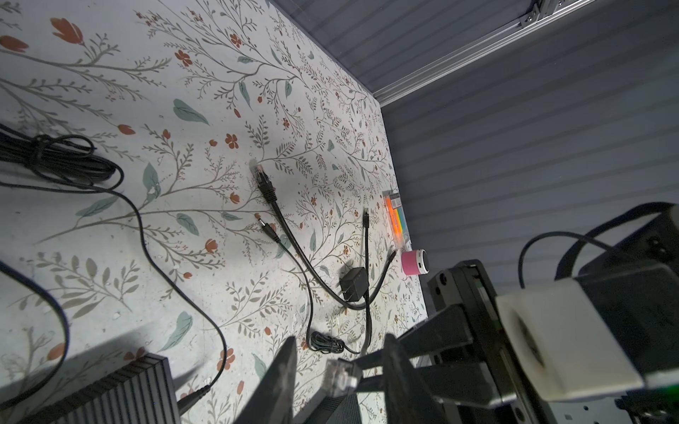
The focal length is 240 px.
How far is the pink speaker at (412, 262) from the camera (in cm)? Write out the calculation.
True size ≈ 6.7 cm
Opposite edges: (402, 264), (427, 261)
Size in pixels = √((427 − 402)² + (264 − 261)²) = 25 px
Distance = focal length × true size / size in pixels = 240 × 6.7 / 25 = 64.3 cm
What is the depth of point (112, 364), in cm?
14.9
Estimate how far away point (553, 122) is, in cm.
60.6
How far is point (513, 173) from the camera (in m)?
0.66
